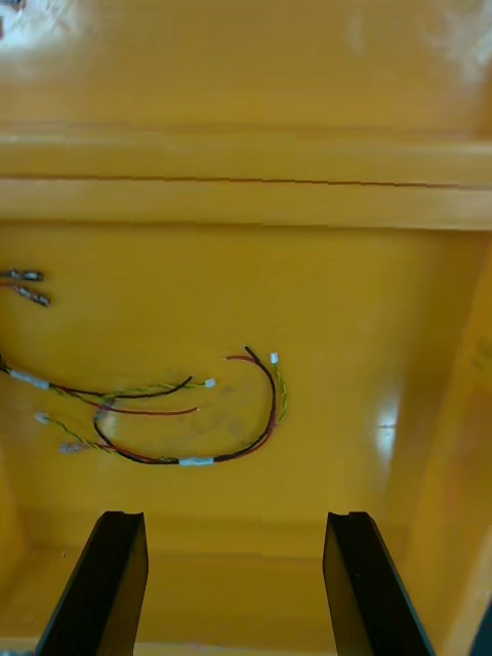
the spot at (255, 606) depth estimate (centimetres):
29.0
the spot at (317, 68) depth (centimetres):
18.3
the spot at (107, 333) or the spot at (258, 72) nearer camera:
spot at (258, 72)
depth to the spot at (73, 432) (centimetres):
27.4
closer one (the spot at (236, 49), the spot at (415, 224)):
spot at (415, 224)
